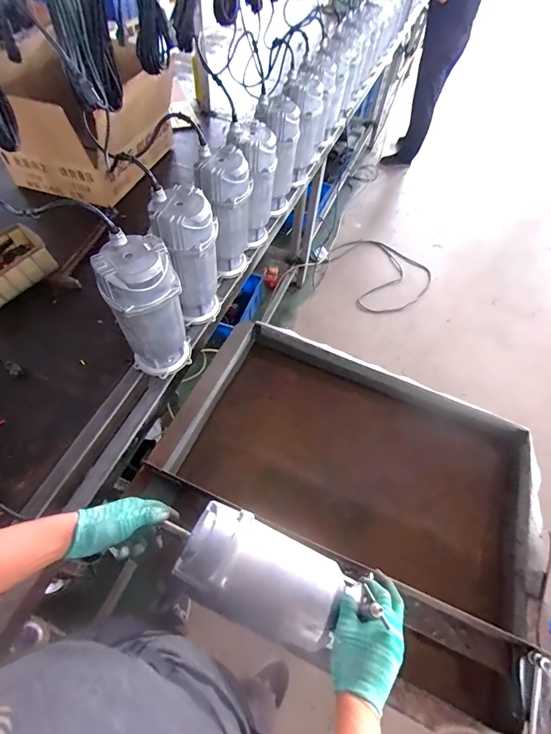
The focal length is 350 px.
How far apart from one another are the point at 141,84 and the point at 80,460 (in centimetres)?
104.5

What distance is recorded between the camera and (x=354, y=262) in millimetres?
2291

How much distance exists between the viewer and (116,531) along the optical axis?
1.679 ft

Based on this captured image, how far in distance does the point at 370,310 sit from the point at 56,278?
5.372ft

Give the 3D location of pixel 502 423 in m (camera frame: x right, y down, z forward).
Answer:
(0.524, 0.132, 0.820)

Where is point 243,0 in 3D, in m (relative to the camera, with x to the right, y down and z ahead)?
(-0.111, -1.280, 1.239)

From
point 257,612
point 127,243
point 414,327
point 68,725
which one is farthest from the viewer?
point 414,327

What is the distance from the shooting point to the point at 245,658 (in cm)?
112.9

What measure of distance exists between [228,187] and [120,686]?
0.812m

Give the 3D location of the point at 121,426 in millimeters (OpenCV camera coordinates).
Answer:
(-327, 127, 752)

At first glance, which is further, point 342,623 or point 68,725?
point 342,623

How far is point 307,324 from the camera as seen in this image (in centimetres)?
208.0

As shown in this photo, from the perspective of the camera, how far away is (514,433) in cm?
80.6

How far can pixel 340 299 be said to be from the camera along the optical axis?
2.124 meters

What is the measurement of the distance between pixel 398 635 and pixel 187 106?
6.047 ft

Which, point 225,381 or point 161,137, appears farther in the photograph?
point 161,137

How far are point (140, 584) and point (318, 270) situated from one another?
5.887 ft

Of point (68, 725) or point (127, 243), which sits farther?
point (127, 243)

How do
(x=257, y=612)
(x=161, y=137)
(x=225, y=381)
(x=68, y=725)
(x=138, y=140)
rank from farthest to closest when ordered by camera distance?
1. (x=161, y=137)
2. (x=138, y=140)
3. (x=225, y=381)
4. (x=257, y=612)
5. (x=68, y=725)

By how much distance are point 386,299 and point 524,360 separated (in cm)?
86.5

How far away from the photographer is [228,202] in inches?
31.74

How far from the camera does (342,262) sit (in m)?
2.283

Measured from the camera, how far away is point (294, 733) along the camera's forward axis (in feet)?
3.299
